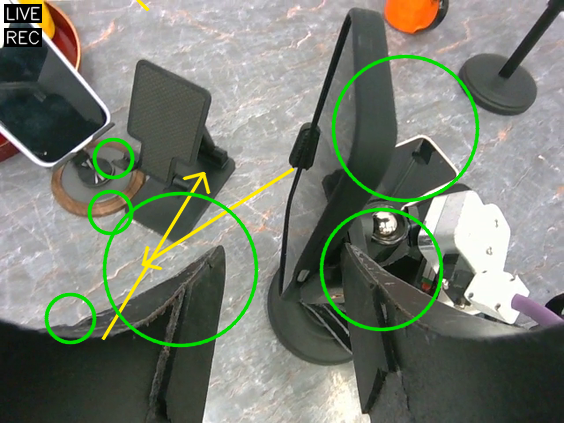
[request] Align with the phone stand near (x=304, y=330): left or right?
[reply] right
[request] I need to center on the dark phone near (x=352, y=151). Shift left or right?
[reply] right
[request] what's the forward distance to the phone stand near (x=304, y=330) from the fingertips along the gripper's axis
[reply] roughly 0.038 metres
